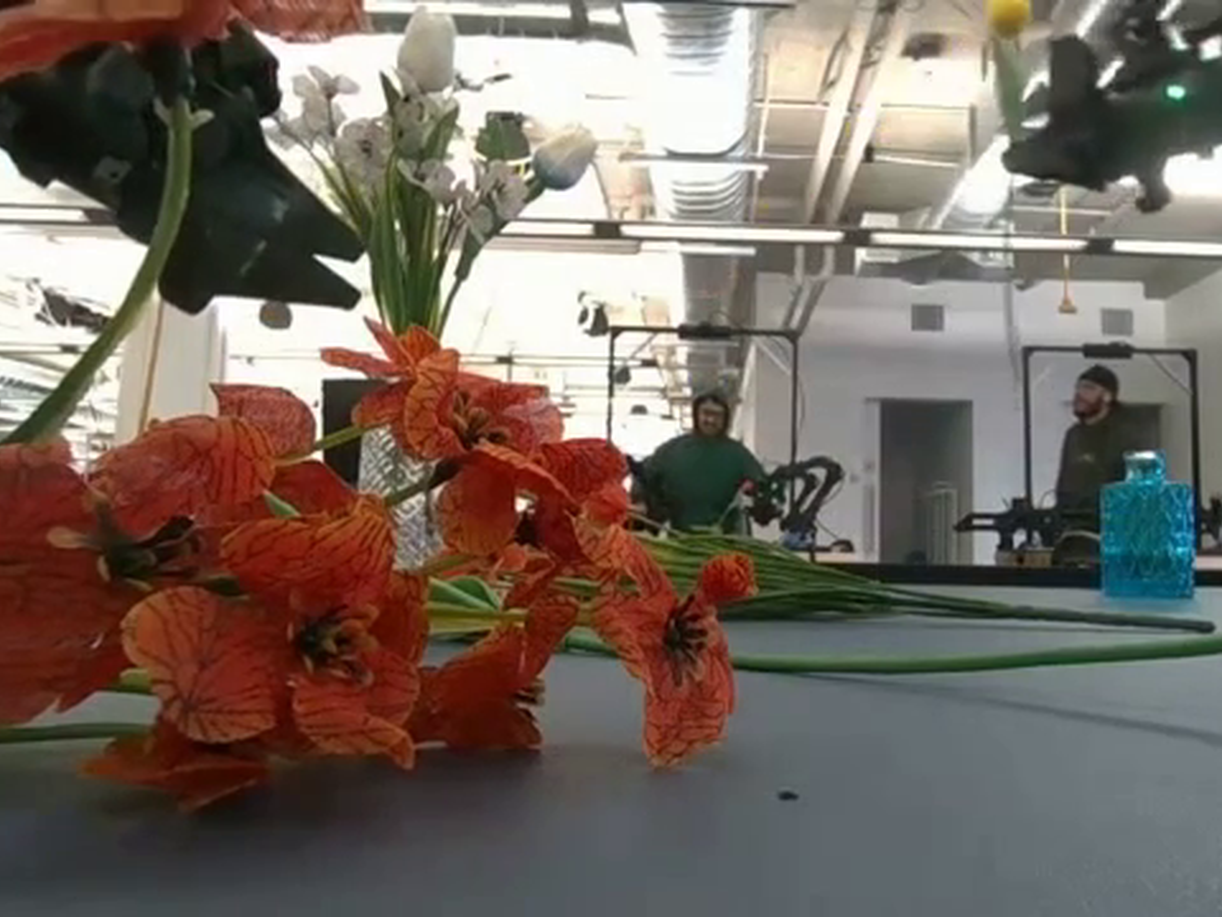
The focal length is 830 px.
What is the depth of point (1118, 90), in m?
0.568
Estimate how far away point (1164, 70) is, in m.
0.558
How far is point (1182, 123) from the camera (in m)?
0.535
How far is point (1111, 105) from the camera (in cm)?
56.6
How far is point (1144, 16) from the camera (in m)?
0.543
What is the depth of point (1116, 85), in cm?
56.7
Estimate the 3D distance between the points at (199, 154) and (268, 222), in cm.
3.6
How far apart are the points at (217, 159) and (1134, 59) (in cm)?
55.1
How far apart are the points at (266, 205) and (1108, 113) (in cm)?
51.8
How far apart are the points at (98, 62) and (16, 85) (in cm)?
8.2
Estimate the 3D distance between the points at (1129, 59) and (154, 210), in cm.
59.5
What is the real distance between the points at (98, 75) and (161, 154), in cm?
6.7
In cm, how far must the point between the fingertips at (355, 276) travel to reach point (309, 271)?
3.6
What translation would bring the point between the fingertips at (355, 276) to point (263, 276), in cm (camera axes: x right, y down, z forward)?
-5.1, -0.2, 0.8
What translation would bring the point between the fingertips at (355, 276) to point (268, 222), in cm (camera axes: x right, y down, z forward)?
-1.7, -1.3, -4.9
